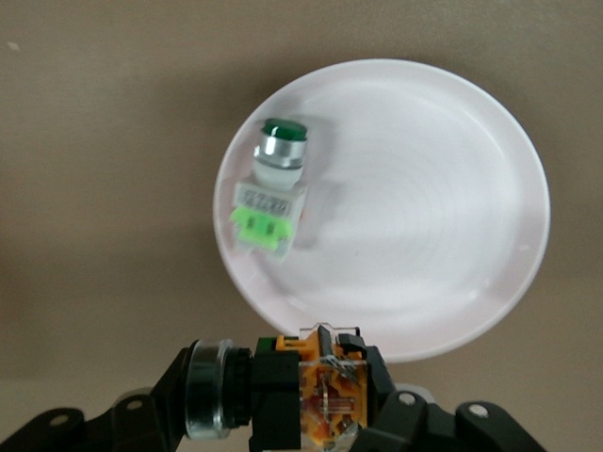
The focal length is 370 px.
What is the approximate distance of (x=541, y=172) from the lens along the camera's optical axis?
18.1 centimetres

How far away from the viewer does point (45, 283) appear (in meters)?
0.31

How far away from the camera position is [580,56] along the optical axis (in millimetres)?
170

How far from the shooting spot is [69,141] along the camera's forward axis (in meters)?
0.25

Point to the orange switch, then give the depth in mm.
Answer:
(325, 391), 128 mm

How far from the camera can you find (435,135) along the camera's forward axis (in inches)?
7.66

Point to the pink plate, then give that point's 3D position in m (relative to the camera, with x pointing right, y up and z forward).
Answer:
(424,217), at (0.072, 0.006, 0.216)

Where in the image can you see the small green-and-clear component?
(271,187)

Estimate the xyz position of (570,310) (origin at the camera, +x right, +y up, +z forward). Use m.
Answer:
(0.166, -0.052, 0.224)

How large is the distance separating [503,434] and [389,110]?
0.15 meters

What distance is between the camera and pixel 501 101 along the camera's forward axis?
0.18 metres

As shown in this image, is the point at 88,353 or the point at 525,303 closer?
the point at 525,303

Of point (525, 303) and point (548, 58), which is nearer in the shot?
point (548, 58)

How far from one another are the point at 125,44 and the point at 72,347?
0.28 m

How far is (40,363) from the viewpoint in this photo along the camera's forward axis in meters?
0.36

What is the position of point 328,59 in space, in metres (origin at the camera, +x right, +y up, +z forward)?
(0.013, 0.089, 0.193)

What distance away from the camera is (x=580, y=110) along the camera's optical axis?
0.588 feet

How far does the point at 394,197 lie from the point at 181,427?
0.517 feet

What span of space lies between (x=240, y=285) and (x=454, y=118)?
16.3cm

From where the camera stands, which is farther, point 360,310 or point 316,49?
point 360,310
